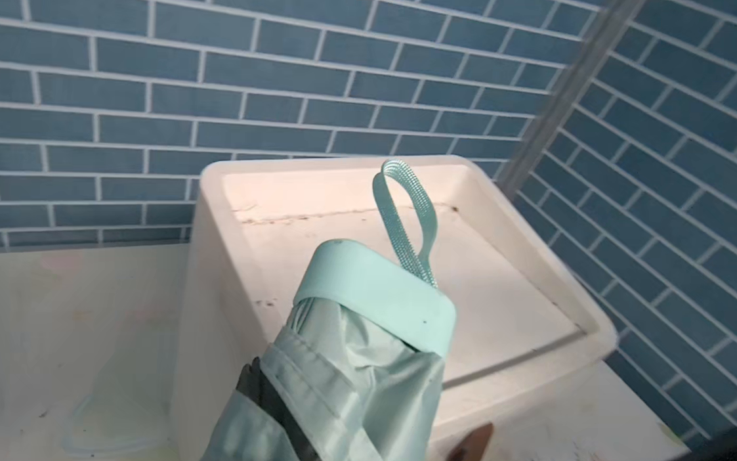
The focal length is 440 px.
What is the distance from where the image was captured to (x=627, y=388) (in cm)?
75.4

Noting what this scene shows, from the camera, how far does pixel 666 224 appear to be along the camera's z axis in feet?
2.533

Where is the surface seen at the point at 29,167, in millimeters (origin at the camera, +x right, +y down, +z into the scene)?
(-416, -76, 478)

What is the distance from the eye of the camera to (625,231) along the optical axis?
0.812 m

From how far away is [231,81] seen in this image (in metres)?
0.559

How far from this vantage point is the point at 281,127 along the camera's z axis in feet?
2.087

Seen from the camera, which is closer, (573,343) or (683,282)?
(573,343)

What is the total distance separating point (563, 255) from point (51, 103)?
2.732 feet

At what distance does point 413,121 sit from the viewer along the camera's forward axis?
763mm

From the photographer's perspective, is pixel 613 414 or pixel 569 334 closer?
pixel 569 334

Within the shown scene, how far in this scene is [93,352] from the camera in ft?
1.413

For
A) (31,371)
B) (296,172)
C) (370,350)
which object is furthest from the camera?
(31,371)

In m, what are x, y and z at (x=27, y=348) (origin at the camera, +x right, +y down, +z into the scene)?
(-0.369, 0.117, 0.401)

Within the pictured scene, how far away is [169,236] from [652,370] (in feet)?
2.526

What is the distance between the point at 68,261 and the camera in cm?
50.8

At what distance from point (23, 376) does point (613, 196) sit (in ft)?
2.874

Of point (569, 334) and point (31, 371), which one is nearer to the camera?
point (569, 334)

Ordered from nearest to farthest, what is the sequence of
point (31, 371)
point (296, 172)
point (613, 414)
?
point (296, 172) < point (31, 371) < point (613, 414)

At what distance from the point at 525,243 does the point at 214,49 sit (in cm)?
39.7

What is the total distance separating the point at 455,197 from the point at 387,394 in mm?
340

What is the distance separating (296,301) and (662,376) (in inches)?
31.96

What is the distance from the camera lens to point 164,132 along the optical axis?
1.799 feet

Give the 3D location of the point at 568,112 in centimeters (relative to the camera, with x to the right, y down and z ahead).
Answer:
(32.4, -17.9, 88.6)
